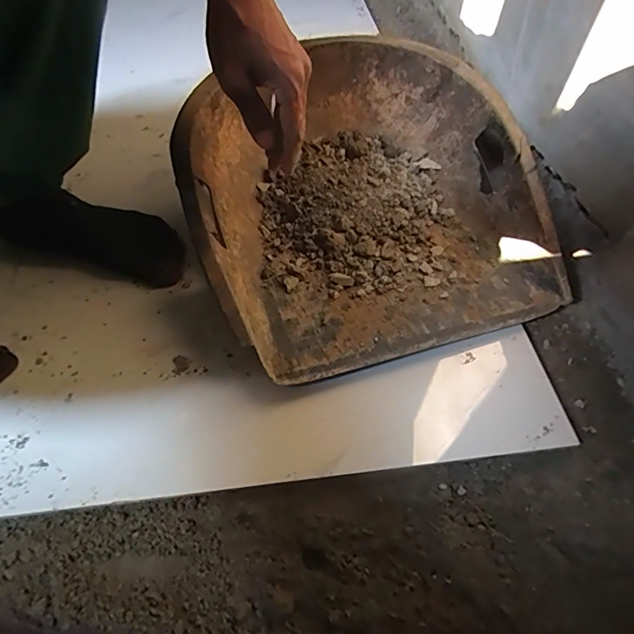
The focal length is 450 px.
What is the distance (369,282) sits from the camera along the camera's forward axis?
1.747ft

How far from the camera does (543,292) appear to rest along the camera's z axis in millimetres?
536

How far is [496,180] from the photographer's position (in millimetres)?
585

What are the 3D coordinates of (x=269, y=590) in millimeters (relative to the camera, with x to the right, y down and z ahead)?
(-41, 235, 385)

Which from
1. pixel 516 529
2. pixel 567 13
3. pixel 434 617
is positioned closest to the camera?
pixel 434 617

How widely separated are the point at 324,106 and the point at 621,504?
610mm

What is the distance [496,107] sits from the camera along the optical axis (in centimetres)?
57.1

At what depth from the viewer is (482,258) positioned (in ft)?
1.907

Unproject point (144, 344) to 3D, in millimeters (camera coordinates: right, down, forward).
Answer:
(-191, 30, 499)

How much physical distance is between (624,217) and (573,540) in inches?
13.76

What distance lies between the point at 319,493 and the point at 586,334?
1.268ft

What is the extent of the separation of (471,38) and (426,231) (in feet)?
1.442

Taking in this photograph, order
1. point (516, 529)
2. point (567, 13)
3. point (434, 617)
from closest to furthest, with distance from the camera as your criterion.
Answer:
point (434, 617) < point (516, 529) < point (567, 13)

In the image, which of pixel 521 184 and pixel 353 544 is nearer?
pixel 353 544

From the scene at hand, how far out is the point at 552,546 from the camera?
1.359 ft

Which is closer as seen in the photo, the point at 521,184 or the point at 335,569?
the point at 335,569

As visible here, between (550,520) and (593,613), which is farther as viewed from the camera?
(550,520)

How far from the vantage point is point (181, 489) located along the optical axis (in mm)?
405

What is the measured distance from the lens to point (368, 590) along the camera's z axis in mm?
387

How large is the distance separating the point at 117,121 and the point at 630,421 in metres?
0.856

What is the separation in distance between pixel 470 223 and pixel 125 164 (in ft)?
1.739

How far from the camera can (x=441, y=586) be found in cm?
38.9

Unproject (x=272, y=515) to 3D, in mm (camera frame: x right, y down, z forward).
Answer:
(-41, 183, 413)
